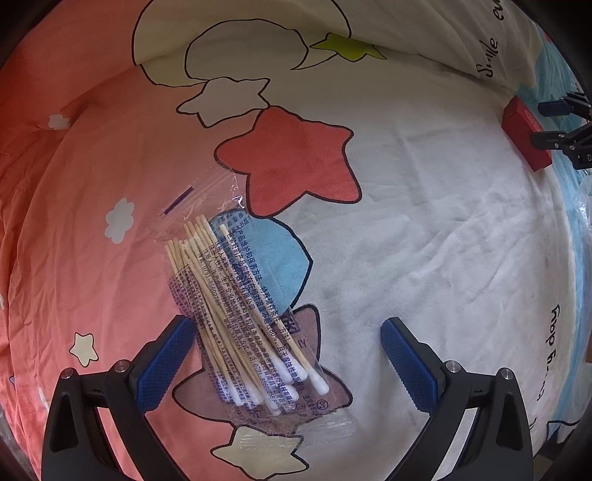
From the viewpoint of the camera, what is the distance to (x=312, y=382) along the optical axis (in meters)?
0.095

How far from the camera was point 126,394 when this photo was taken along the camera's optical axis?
1.88 inches

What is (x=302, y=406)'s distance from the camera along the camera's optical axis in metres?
0.096

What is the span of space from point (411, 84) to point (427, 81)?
0.087 feet

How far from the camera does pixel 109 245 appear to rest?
11.3 centimetres

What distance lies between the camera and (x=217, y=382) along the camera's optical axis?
99 mm

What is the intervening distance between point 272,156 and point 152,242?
0.083m

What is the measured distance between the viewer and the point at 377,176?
0.117 m

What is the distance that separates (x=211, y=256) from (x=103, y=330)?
9.5 centimetres

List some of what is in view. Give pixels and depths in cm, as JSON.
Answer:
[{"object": "bedsheet", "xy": [426, 241], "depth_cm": 11.1}]

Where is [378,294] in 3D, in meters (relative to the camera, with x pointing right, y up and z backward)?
(0.046, -0.021, -0.107)

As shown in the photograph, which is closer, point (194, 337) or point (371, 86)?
point (194, 337)

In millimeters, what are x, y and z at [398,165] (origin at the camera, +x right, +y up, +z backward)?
(67, 52, -118)

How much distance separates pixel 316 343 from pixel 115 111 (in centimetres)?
24.0

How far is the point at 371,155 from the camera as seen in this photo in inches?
4.68

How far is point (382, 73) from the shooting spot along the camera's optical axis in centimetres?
13.1

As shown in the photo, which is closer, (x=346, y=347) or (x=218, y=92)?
(x=346, y=347)
